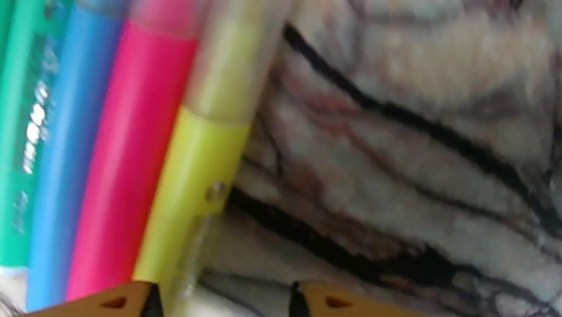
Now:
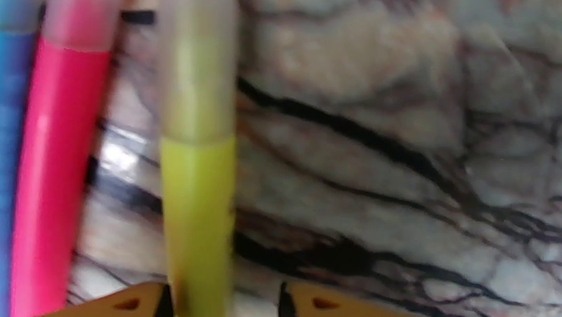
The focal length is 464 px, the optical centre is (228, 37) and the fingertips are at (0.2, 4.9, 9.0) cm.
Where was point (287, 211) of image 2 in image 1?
[378, 217]
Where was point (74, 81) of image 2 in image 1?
[156, 66]
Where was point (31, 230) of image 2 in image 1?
[98, 219]
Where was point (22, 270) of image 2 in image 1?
[83, 261]
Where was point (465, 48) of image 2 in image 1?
[559, 62]
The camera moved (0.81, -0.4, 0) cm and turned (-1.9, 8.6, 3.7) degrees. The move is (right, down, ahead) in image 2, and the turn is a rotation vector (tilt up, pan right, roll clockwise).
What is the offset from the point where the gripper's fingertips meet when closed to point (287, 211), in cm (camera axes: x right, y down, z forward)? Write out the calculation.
Same point in image 1: (378, 217)
Lens distortion: too large to triangulate
Depth by eye: about 9.9 cm
Right of the camera: about 1.3 cm
Down from the camera: about 3.9 cm
From the fingertips = (right, down, depth) - fingertips = (1.3, 3.9, 9.9) - (0.2, 4.9, 9.0) = (1.1, -1.0, 0.9) cm
Is that point where the fingertips would close? maybe
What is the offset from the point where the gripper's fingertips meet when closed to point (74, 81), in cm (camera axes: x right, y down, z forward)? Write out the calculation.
Same point in image 1: (156, 66)
Lens distortion: too large to triangulate
Depth by eye: about 8.8 cm
Right of the camera: about -3.1 cm
Down from the camera: about 0.9 cm
From the fingertips = (right, down, depth) - fingertips = (-3.1, 0.9, 8.8) - (0.2, 4.9, 9.0) = (-3.3, -4.0, -0.2) cm
Is that point where the fingertips would close? no
